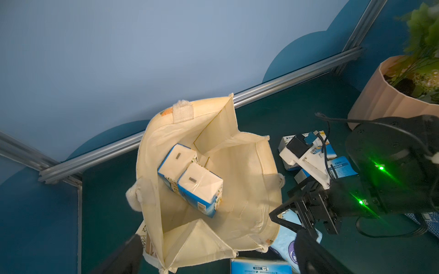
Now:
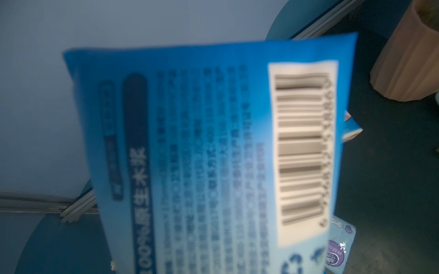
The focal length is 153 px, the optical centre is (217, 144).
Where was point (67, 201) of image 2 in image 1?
[50, 161]
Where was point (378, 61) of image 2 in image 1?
[353, 104]
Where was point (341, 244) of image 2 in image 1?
hidden
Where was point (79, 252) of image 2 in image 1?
[47, 215]
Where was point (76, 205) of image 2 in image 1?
[59, 167]
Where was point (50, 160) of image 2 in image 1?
[55, 110]
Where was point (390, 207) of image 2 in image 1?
[354, 226]
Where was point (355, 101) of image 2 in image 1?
[333, 134]
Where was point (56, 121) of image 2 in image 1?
[77, 75]
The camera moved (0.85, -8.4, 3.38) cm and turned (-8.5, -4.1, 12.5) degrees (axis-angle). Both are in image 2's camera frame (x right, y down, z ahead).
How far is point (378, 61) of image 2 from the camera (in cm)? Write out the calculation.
Match in image 1: (353, 104)
Lens distortion: small, but non-square pixels can throw off triangulation
Estimated depth ≈ 42.6 cm
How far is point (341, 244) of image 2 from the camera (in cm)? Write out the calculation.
Match in image 1: hidden, so can't triangulate
Estimated depth ≈ 32.4 cm
